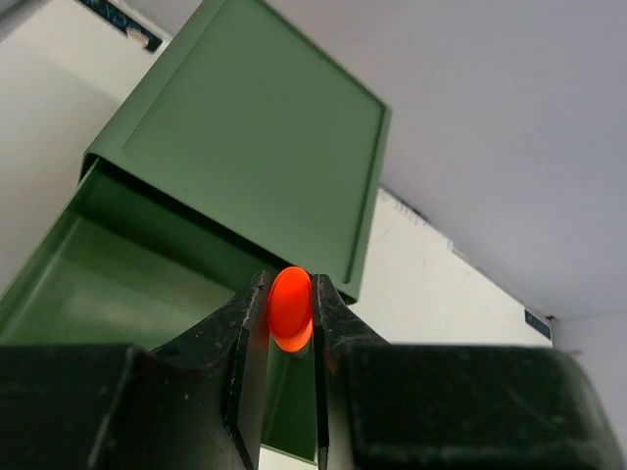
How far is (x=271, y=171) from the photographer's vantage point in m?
0.26

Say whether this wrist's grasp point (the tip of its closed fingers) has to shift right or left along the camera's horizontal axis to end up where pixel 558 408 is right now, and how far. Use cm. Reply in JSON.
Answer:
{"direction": "right", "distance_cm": 2.6}

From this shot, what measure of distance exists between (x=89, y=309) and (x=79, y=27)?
38.9 cm

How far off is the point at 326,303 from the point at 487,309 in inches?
29.50

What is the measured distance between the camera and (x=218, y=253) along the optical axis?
0.29 m

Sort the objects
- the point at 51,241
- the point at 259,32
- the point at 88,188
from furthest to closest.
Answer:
1. the point at 259,32
2. the point at 88,188
3. the point at 51,241

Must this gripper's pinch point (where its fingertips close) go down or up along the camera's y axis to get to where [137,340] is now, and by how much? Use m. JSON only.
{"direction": "down", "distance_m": 0.048}

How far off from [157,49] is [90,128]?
0.16 meters

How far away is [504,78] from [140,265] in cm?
47.8

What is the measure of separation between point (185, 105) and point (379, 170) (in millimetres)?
163

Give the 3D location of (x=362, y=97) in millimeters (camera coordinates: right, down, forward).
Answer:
(51, -126, 343)

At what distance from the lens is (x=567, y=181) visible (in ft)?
1.93

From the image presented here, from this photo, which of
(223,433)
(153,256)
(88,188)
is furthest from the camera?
(153,256)

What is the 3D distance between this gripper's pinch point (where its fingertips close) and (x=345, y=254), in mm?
126

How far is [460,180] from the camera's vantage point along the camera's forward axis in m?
0.64

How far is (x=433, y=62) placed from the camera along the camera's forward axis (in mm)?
487

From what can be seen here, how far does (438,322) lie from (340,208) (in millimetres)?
456

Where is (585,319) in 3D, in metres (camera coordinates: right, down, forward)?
(0.659, 0.191, 0.898)

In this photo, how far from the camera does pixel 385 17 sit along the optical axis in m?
0.46

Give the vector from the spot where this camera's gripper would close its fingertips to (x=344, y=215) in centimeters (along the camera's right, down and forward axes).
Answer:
(3.3, -3.3, 13.3)

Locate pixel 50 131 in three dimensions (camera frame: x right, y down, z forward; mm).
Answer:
(-263, -110, 392)

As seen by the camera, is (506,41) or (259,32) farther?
(506,41)

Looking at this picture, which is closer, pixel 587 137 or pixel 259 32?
pixel 259 32

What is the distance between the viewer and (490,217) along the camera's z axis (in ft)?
2.30

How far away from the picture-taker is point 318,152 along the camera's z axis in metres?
0.29

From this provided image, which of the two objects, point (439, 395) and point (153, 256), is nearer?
point (439, 395)

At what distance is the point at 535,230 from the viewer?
695mm
